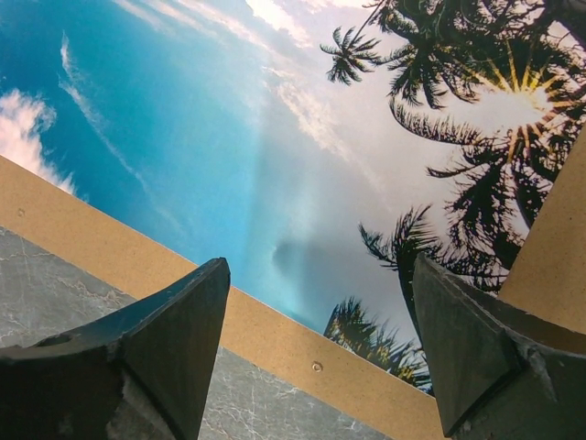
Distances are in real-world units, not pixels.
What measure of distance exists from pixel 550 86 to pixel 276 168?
4.26 inches

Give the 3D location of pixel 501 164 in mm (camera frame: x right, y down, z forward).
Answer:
(75, -20, 137)

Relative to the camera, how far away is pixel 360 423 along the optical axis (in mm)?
168

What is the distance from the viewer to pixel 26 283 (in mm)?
250

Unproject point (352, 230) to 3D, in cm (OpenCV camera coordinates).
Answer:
(2.5, 0.4, 16.2)

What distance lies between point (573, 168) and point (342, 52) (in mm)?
96

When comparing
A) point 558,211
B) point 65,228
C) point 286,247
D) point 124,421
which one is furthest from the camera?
point 65,228

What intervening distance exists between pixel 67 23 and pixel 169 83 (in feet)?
0.246

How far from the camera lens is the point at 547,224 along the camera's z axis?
13.2cm

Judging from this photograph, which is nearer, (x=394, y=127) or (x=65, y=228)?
(x=394, y=127)

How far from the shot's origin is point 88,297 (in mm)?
230

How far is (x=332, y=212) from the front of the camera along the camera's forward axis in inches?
6.47

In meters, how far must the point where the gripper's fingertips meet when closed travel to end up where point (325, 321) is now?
0.033

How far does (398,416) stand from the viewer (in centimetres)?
16.0

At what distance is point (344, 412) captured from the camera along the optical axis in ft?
0.560

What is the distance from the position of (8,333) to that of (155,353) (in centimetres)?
23.2

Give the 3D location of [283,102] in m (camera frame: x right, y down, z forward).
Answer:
(-0.004, -0.050, 0.170)

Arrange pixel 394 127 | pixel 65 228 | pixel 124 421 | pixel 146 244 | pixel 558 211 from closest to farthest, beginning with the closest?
pixel 124 421 < pixel 558 211 < pixel 394 127 < pixel 146 244 < pixel 65 228

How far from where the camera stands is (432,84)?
0.475 feet

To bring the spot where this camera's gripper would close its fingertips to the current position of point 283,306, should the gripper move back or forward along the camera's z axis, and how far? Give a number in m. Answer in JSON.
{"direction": "forward", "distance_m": 0.028}

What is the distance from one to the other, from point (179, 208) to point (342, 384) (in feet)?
0.363

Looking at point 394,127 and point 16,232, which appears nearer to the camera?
point 394,127

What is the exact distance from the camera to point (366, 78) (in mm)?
155

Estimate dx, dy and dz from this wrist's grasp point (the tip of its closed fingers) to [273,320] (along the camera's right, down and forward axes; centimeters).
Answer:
(-1.9, 2.8, 3.0)

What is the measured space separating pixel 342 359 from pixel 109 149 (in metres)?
0.156

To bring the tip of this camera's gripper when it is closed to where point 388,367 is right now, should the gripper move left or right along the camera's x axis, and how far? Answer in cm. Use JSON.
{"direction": "right", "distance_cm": 2.9}
